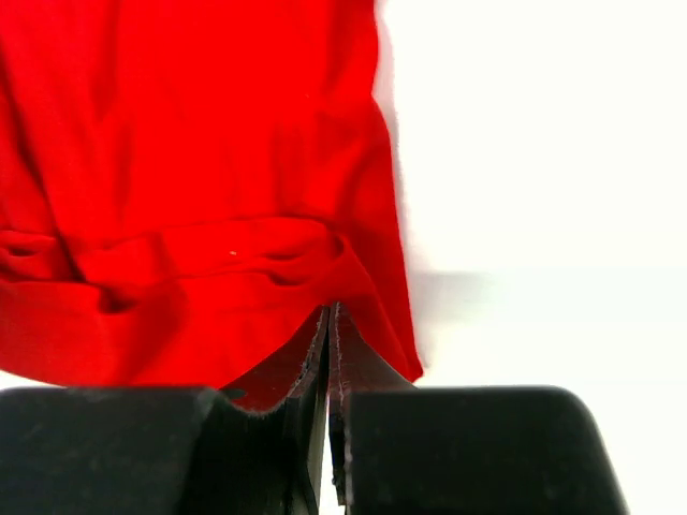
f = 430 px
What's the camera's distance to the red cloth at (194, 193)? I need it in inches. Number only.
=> 7.2
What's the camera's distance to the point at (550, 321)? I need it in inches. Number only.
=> 6.6
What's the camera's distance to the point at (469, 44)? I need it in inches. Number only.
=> 5.7
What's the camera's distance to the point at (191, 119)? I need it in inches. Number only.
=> 6.9
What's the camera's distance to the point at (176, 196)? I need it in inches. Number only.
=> 7.3
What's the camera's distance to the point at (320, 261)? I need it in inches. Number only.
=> 6.6
